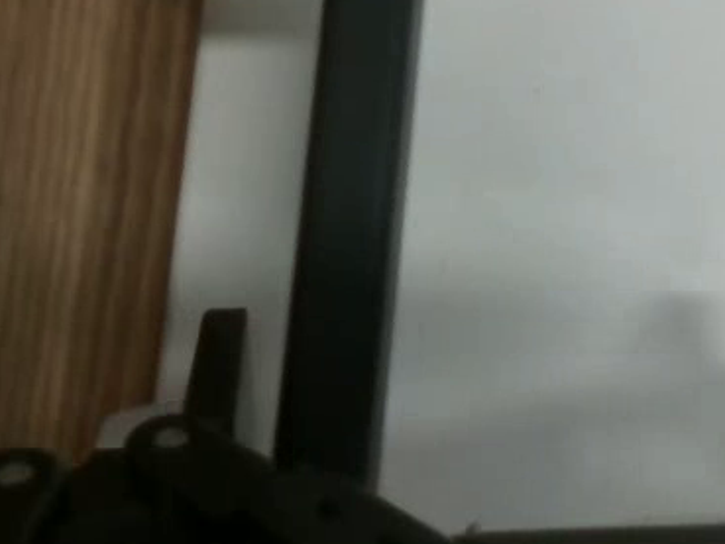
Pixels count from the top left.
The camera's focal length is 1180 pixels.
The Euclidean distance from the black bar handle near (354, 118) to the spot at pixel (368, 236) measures 1.7 centimetres.
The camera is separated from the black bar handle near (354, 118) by 17.2 centimetres.
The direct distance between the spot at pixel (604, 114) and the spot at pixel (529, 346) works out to 4.8 centimetres.
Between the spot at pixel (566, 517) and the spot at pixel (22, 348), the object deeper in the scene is the spot at pixel (566, 517).
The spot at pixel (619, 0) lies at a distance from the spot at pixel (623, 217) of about 4.3 centimetres.
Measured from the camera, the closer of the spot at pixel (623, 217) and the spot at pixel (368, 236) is the spot at pixel (368, 236).
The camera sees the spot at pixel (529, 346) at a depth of 23.1 centimetres.
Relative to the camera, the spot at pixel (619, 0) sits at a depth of 23.4 centimetres.
